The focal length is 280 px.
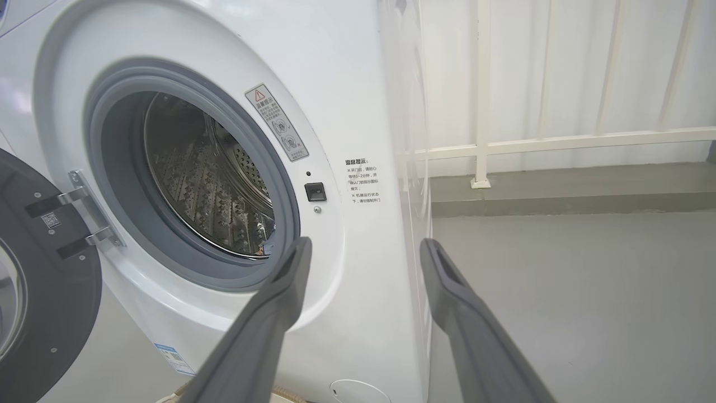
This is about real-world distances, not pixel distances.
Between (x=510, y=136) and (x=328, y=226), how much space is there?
3.117 ft

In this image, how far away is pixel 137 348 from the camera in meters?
0.747

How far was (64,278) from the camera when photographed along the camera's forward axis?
39.1 cm

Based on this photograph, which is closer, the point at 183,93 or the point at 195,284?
the point at 183,93

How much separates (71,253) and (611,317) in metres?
1.024

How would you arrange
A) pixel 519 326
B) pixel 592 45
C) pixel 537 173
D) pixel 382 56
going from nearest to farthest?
pixel 382 56
pixel 519 326
pixel 592 45
pixel 537 173

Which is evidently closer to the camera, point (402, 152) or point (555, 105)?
point (402, 152)

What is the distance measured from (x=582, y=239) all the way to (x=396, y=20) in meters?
0.921

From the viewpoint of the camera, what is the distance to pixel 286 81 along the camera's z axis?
0.236 m

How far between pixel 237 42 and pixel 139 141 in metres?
0.298

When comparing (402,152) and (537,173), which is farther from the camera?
(537,173)

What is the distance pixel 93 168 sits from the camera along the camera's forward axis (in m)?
0.382

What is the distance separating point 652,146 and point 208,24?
1410mm

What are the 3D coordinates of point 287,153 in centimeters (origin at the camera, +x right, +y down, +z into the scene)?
(-7.3, -5.3, 29.1)

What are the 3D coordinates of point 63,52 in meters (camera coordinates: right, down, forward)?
(-0.342, -0.177, 0.296)

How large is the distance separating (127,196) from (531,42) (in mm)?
1136

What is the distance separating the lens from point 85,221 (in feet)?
1.354

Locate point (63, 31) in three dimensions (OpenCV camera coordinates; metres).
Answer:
(-0.322, -0.190, 0.277)

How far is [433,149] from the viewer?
3.366 ft

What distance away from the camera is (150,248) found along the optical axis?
43.8 centimetres

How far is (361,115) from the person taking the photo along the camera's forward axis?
9.22 inches

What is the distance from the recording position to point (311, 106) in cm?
24.1

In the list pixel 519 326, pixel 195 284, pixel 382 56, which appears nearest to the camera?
pixel 382 56
